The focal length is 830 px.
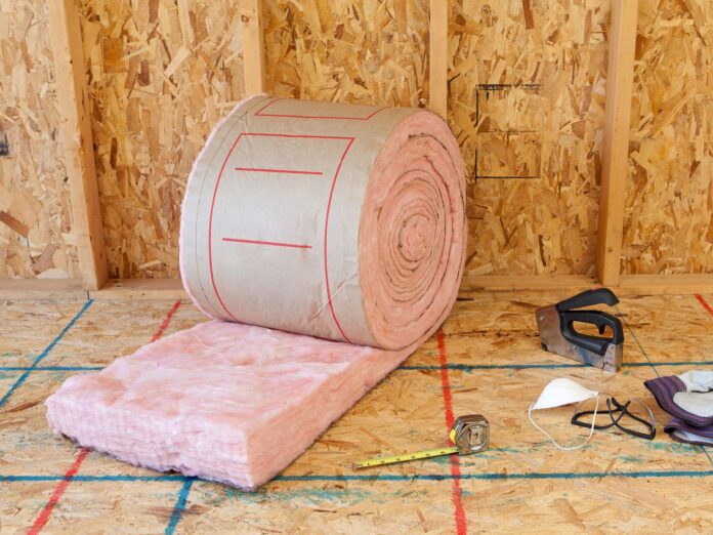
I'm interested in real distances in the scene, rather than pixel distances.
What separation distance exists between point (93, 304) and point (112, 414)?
4.19ft

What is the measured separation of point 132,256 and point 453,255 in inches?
53.4

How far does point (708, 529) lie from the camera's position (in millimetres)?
1784

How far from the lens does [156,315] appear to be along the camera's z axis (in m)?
3.12

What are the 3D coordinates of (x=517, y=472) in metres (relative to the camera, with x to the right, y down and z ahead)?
(0.39, 0.50, 2.02)

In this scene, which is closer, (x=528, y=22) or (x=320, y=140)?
(x=320, y=140)

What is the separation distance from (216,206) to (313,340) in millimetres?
503

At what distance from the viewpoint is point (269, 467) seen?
6.54 feet

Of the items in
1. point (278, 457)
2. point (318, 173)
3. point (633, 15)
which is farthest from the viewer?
point (633, 15)

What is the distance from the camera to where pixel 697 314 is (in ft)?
9.87

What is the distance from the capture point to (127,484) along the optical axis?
200cm

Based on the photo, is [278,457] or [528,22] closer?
[278,457]

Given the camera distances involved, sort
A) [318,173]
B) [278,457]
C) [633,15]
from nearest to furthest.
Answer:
[278,457] → [318,173] → [633,15]

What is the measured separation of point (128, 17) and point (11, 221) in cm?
96

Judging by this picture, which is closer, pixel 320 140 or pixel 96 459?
pixel 96 459

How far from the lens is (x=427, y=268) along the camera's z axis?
9.18 ft

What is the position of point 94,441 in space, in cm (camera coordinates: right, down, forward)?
(-67, 44, 212)

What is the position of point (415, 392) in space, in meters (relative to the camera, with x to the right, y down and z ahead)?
(0.17, 0.37, 2.46)

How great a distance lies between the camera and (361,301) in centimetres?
237

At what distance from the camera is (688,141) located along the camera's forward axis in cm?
321

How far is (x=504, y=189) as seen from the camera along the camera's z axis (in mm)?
3293

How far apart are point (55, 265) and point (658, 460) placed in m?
2.47

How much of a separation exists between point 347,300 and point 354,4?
1318 millimetres
